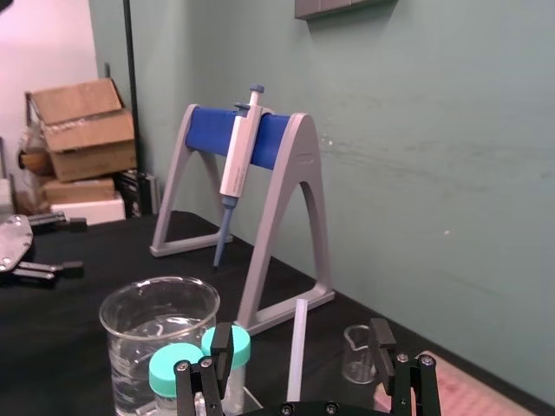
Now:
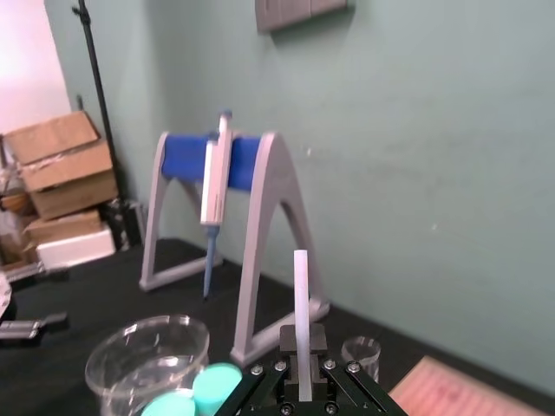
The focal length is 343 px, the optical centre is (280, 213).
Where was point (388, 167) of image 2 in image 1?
[409, 166]
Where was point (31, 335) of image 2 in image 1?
[49, 277]
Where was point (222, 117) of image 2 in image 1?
[253, 92]
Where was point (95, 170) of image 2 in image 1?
[115, 139]
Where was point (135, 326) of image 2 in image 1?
[148, 281]
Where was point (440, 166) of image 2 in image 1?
[461, 171]
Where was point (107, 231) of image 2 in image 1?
[119, 200]
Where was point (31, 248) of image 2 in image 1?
[45, 207]
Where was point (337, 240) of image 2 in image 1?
[347, 233]
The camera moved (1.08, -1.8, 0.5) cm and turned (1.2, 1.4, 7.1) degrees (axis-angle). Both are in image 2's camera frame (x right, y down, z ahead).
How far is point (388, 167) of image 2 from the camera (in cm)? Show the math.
Match in image 1: (409, 166)
Lens distortion: small
Without the rotation = (409, 166) rotated by (-1.2, -1.4, -7.1) degrees = (393, 159)
Disparity in y = 159 − 167 = -8 px, too small to triangulate
Depth by eye ≈ 70.5 cm
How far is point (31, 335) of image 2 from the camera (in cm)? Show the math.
Match in image 1: (49, 277)
Lens distortion: small
Without the rotation = (49, 277) rotated by (-1.2, -1.4, -7.1) degrees = (46, 315)
Disparity in y = 315 − 335 = -20 px
Pixels from centre = 315 − 213 = 102 px
Depth = (focal length × move down − pixels from centre × move ahead) / disparity = (343 × (-1.8) − 102 × 0.5) / (-20) = (-617.4 − 51) / (-20) = -668.4 / (-20) = 33.4 cm
